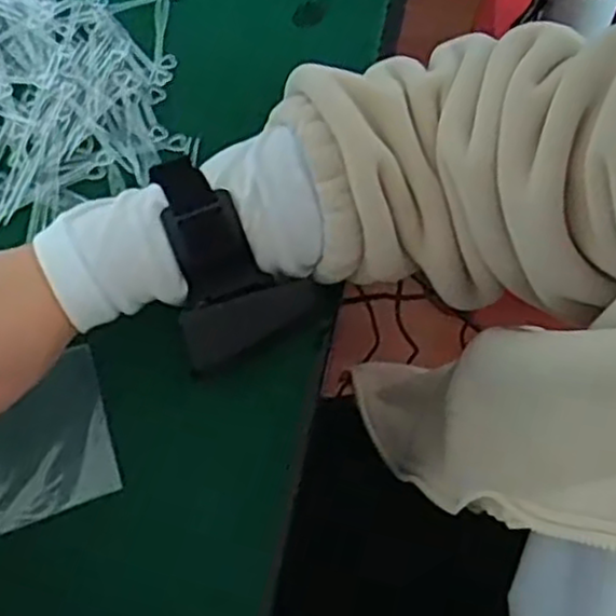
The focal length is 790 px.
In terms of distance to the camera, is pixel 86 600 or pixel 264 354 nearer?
pixel 86 600

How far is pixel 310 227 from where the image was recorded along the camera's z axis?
39.6 centimetres

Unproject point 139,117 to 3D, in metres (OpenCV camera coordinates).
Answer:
(-0.104, -0.118, 0.485)

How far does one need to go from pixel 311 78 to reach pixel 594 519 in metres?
0.243

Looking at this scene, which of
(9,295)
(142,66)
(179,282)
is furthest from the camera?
(142,66)

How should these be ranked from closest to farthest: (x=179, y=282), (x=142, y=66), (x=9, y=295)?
1. (x=9, y=295)
2. (x=179, y=282)
3. (x=142, y=66)

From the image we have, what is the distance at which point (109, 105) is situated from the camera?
48.7 cm

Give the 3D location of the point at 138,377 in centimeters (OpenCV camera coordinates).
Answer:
(-8.7, 3.5, 41.2)

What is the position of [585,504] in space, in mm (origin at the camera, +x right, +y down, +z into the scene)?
(106, 75, 306)

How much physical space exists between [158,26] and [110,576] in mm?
337

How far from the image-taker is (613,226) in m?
0.321

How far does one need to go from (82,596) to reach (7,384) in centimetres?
10.2

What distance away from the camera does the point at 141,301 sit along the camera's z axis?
38.7 centimetres

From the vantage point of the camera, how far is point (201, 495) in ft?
1.330

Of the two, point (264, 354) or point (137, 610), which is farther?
point (264, 354)

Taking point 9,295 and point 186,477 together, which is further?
point 186,477

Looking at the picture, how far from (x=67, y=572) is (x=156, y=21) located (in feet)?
1.119

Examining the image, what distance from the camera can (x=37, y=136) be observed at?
1.573ft

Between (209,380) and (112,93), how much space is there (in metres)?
0.199

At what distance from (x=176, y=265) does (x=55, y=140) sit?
15.0cm

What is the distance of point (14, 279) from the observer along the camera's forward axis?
363 mm

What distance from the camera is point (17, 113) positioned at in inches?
19.15

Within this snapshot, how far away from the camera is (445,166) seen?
1.193 ft
